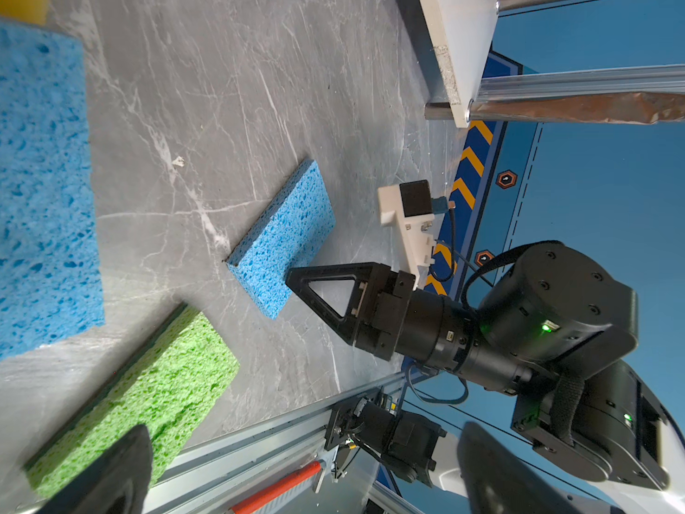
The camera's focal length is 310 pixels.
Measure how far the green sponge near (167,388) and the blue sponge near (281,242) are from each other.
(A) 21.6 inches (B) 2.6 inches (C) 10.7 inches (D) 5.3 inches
(D)
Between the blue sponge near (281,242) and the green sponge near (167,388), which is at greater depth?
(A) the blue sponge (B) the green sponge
(A)
